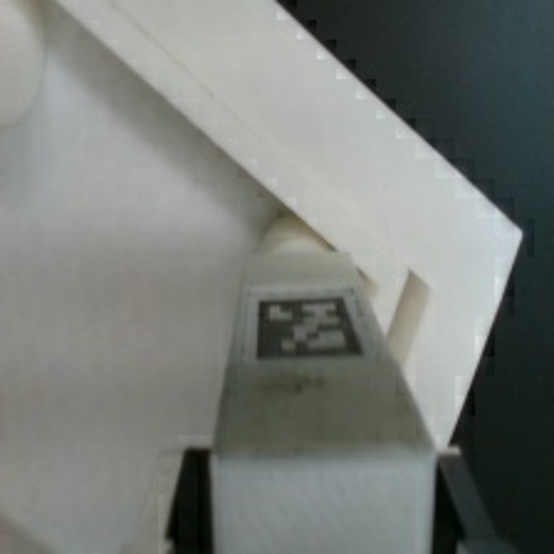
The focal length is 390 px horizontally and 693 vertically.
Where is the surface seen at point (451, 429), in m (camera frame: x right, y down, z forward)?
(0.053, 0.027, 0.121)

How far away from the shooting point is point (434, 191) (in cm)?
11.1

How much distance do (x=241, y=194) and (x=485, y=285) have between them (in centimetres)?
8.0

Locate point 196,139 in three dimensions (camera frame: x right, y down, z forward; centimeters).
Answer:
(-2.9, -2.6, 13.6)

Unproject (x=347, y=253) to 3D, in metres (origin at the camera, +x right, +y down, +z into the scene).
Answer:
(0.020, -0.003, 0.115)

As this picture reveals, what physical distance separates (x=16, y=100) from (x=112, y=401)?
6.8 cm

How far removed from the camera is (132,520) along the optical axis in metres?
0.16

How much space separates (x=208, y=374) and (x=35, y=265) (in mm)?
67

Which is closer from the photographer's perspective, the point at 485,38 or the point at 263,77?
the point at 263,77

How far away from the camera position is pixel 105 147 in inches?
5.40

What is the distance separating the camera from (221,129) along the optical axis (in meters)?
0.11

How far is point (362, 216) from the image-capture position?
11.3 cm

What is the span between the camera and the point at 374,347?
0.255 ft

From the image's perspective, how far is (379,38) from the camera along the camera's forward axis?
5.19 inches

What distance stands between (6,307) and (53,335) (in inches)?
0.71

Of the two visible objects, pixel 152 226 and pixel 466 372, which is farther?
pixel 152 226

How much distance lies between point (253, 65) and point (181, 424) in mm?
85

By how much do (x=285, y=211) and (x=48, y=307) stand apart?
91 millimetres

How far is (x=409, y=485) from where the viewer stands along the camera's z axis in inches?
2.37

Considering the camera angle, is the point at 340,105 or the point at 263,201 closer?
the point at 340,105

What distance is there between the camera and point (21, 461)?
0.513 ft
